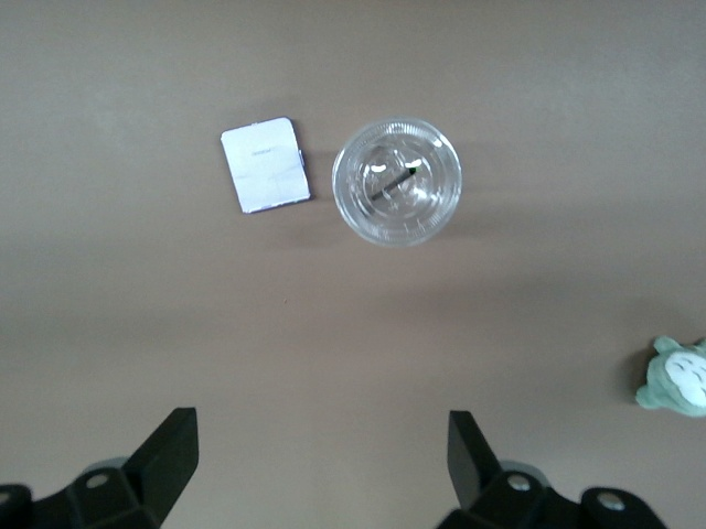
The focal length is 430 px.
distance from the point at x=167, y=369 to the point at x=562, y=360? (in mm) 489 mm
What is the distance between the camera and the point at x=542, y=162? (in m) 0.471 m
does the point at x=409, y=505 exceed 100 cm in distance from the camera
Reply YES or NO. NO
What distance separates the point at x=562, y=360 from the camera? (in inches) 21.0 in
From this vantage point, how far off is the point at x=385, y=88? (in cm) 44.5 cm
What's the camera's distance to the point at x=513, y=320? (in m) 0.517 m
